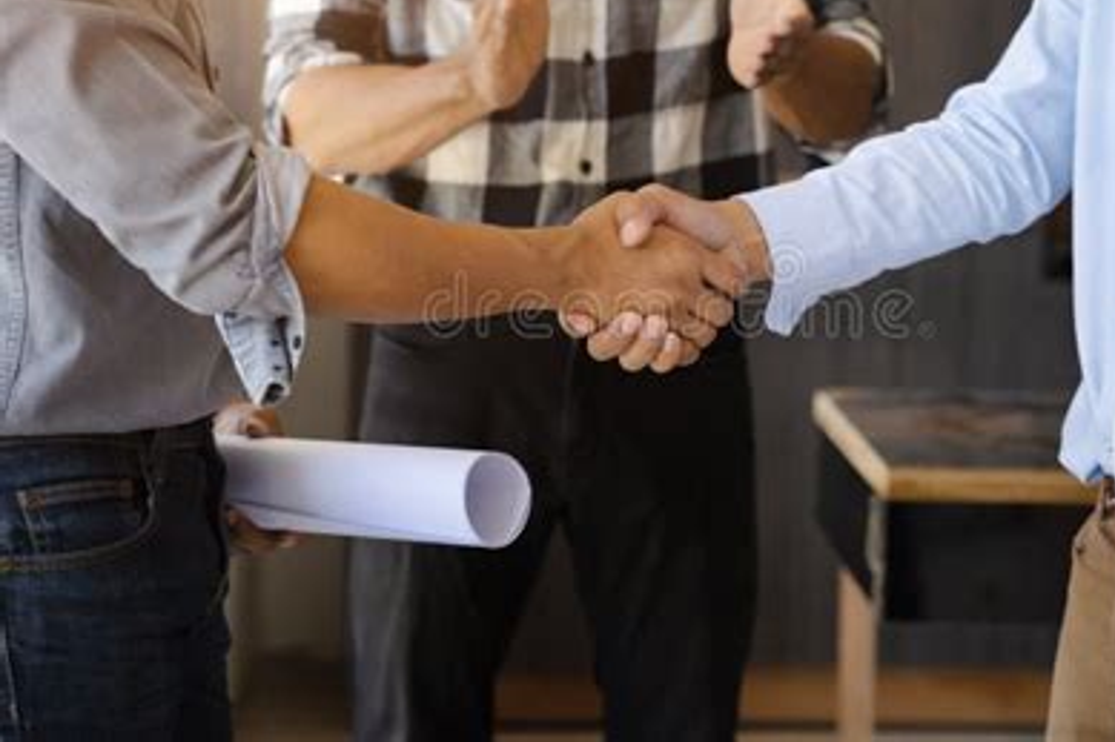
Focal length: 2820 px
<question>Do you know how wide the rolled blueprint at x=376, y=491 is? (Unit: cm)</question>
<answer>7.9 cm</answer>
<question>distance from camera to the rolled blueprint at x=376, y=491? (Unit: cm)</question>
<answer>240.4 cm</answer>
